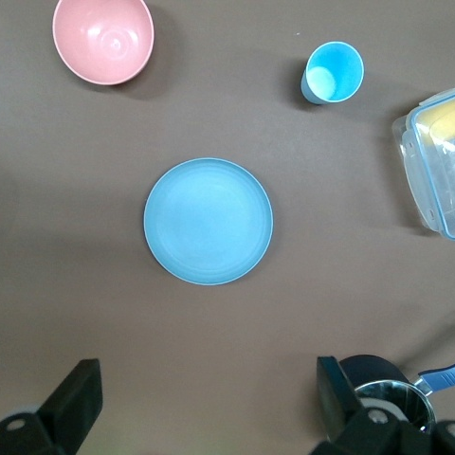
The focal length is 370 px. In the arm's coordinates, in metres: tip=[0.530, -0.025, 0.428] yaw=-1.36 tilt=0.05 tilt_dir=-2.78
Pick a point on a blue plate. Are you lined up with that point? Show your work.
Blue plate: pixel (207, 220)
Where the gripper would land: (223, 223)
Offset right in the picture ≈ -0.025 m
Offset up in the picture ≈ 0.005 m
Picture right, in the arm's axes = (cos(yaw), sin(yaw)) = (cos(-1.36), sin(-1.36)) = (0.209, -0.978)
Picture up, in the arm's axes = (-sin(yaw), cos(yaw)) = (0.978, 0.209)
Move = offset right × picture right + offset up × picture up = -0.025 × (0.209, -0.978) + 0.005 × (0.978, 0.209) = (0.000, 0.025) m
New position = tip + move = (0.530, -0.025) + (0.000, 0.025) = (0.530, 0.000) m
Distance to move = √(0.000² + 0.025²) = 0.025 m
Lined up (within 0.02 m)? 0.025 ≥ 0.02, so no
